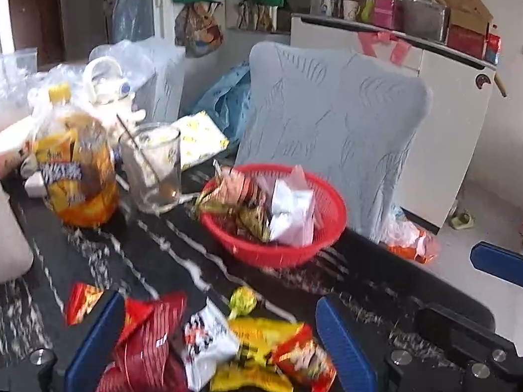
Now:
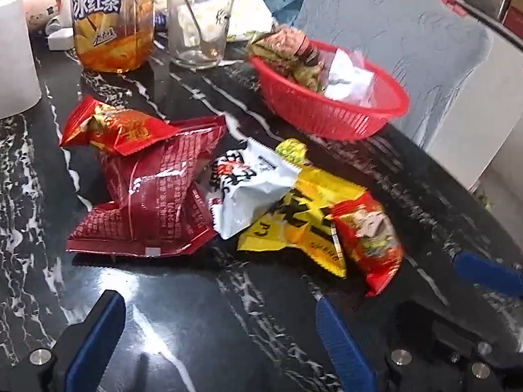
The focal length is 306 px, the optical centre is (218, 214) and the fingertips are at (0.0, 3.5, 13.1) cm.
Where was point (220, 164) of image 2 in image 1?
[186, 334]
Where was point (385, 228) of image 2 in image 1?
[317, 358]
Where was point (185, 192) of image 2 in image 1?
[164, 365]
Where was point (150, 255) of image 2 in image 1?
out of view
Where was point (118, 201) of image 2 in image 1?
[119, 371]
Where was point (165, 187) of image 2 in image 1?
[149, 364]
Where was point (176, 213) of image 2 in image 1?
[161, 379]
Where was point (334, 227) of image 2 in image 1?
[277, 366]
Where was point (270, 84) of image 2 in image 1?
[219, 237]
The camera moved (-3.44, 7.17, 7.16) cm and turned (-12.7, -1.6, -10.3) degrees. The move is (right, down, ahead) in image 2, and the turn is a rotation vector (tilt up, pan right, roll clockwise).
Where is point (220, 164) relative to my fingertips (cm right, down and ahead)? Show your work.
Match in image 1: (186, 334)
Lens distortion: too large to triangulate
Estimated depth ≈ 19.4 cm
Right of the camera = (x - centre x) · depth / focal length = (220 - 218) · 19.4 / 306 = 0.1 cm
Down from the camera = (y - centre y) · depth / focal length = (164 - 214) · 19.4 / 306 = -3.2 cm
From the fingertips = (right, down, depth) - fingertips = (0.1, -3.2, 19.4) - (0.0, 3.5, 13.1) = (0.1, -6.7, 6.3) cm
Between the fingers? no
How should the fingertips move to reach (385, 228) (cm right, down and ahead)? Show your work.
Match in image 1: (317, 358)
Lens distortion: too large to triangulate
Estimated depth ≈ 17.2 cm
Right of the camera ≈ 10.5 cm
Down from the camera ≈ 0.9 cm
From the fingertips = (right, down, depth) - fingertips = (10.5, 0.9, 17.2) - (0.0, 3.5, 13.1) = (10.5, -2.6, 4.1) cm
Between the fingers? no
